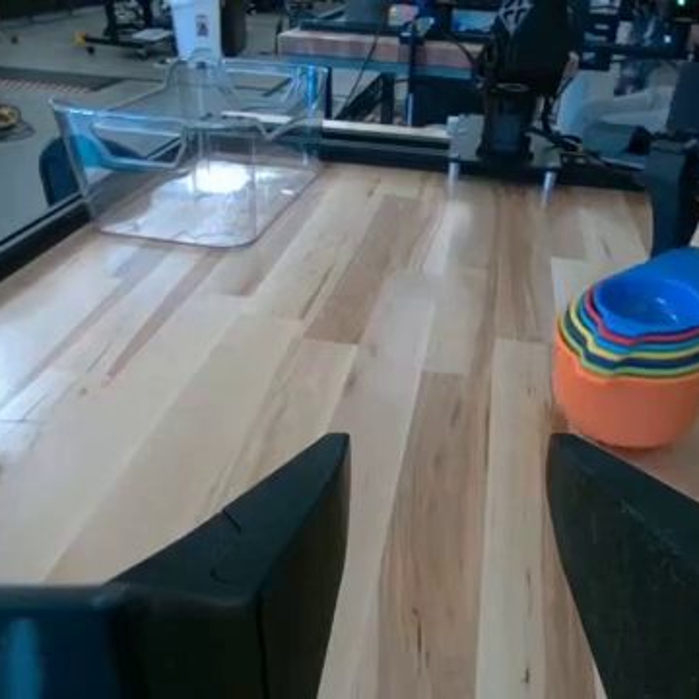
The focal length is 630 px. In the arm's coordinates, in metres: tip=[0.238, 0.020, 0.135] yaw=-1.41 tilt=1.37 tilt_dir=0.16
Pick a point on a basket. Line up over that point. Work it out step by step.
Basket: at (191, 156)
Spot straight below the gripper: below the picture
Offset right in the picture ≈ -0.175 m
Offset up in the picture ≈ 0.410 m
Picture right, in the arm's axes = (cos(yaw), sin(yaw)) = (cos(-1.41), sin(-1.41)) = (0.160, -0.987)
Picture up, in the arm's axes = (-sin(yaw), cos(yaw)) = (0.987, 0.160)
Move = offset right * picture right + offset up * picture up = -0.175 * (0.160, -0.987) + 0.410 * (0.987, 0.160) = (0.377, 0.238) m
New position = tip + move = (0.238, 0.020) + (0.377, 0.238) = (0.615, 0.258) m
Length of the move = sqrt(0.377^2 + 0.238^2) = 0.446 m
Lined up before the move (within 0.02 m)? 0.446 >= 0.02, so no
